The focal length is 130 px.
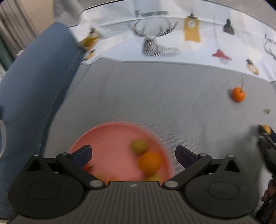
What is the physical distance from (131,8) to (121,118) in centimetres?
39.4

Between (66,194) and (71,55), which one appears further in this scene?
(71,55)

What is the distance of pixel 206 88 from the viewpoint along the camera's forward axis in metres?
0.282

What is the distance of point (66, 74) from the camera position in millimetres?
329

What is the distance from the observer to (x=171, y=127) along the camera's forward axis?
0.252 meters

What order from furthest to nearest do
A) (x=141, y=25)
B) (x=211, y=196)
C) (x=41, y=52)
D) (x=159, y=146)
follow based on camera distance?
(x=141, y=25), (x=41, y=52), (x=159, y=146), (x=211, y=196)

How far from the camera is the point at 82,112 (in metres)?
0.284

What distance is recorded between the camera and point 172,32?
37.9 cm

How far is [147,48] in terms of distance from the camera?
0.372 m

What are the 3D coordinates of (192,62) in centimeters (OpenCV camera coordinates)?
(17.1, -15.4, 32.6)

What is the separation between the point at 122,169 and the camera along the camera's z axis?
0.217m

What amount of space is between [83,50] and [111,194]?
1.587 ft

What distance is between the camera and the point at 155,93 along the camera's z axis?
0.969 ft

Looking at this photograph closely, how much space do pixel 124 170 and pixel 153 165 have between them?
0.187 feet

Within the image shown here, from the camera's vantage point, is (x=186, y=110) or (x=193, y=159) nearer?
(x=193, y=159)

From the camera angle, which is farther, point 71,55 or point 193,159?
point 71,55

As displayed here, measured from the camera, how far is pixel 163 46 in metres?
0.370

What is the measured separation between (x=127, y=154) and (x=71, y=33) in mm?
408

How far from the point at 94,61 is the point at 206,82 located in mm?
341

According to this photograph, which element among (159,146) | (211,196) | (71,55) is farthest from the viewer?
(71,55)

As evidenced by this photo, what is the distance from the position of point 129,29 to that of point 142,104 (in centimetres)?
32.7

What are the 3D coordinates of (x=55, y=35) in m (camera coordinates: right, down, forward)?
(-0.249, -0.250, 0.287)

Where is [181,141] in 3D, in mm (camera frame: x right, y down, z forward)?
(90, 51, 234)
